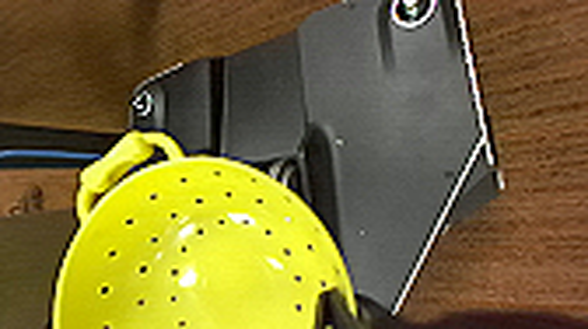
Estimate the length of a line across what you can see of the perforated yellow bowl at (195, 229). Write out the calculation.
Real span ≈ 10.2 cm
Edge pixels: (78, 229), (323, 229)
Apparent span = 323 - 78 = 245 px
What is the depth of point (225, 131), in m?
0.61
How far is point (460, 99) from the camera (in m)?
0.39
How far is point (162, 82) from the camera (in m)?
0.66
